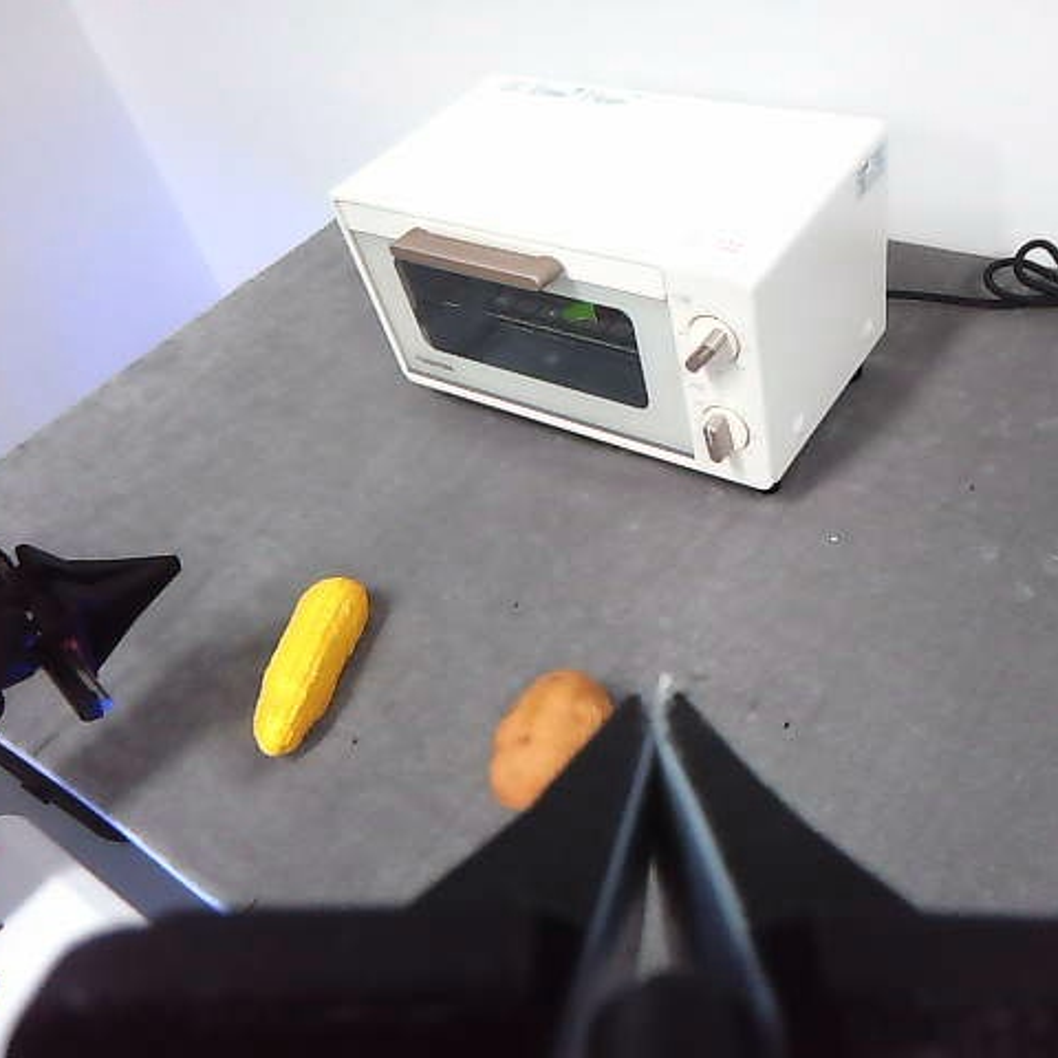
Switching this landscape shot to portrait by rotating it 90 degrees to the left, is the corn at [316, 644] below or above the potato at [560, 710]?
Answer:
Below.
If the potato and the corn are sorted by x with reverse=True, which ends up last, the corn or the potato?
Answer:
The corn.
